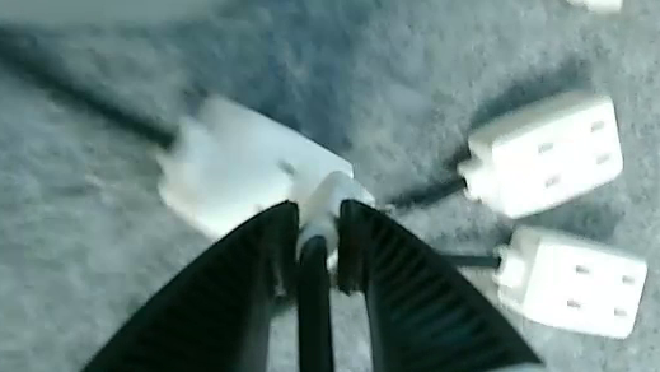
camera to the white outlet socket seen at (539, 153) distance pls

18.9 centimetres.

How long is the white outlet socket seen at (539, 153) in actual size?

5.6 centimetres.

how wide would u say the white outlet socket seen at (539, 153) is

3.5 centimetres.

